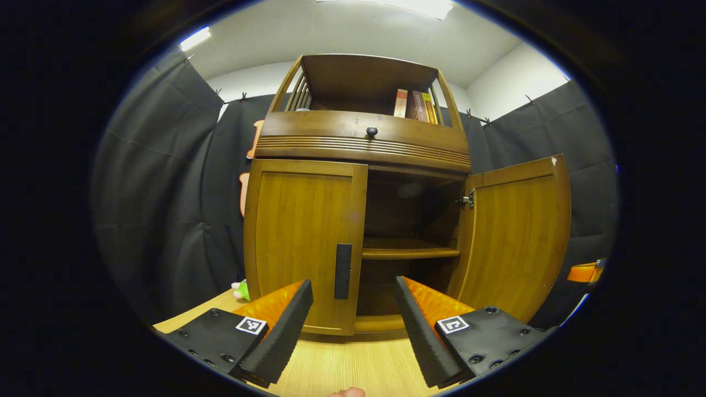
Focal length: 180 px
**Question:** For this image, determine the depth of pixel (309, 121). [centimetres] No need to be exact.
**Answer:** approximately 38cm

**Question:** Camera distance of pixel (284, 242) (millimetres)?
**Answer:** approximately 355mm

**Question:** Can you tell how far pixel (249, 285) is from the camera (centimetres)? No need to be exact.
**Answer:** approximately 34cm

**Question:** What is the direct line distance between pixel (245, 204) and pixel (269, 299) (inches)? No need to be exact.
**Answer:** approximately 12in

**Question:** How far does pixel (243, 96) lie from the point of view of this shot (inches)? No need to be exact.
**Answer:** approximately 35in

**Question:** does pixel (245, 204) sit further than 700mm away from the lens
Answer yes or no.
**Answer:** no

